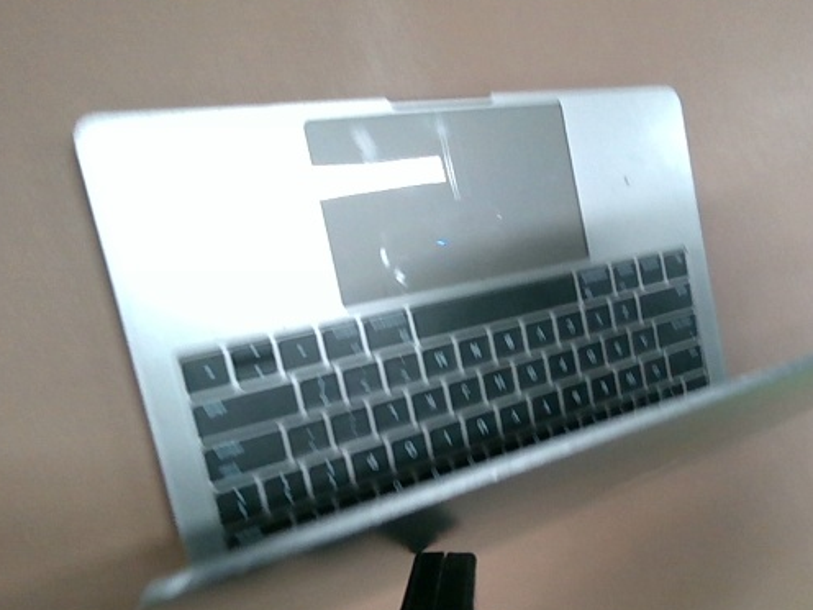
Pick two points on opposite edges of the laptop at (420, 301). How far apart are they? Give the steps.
True size ~ 17.2 cm
Opposite edges: (371, 98), (467, 490)
Size in the image = sqrt((467 - 371)**2 + (490 - 98)**2) = 404 px
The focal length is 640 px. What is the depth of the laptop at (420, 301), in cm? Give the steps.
Depth = focal length * true size / size in the image = 640 * 17.2 / 404 = 27.2 cm
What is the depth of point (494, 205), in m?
0.303
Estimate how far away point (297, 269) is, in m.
0.260
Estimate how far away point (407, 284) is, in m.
0.283
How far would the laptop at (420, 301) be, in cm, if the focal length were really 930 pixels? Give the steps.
Depth = focal length * true size / size in the image = 930 * 17.2 / 404 = 39.6 cm
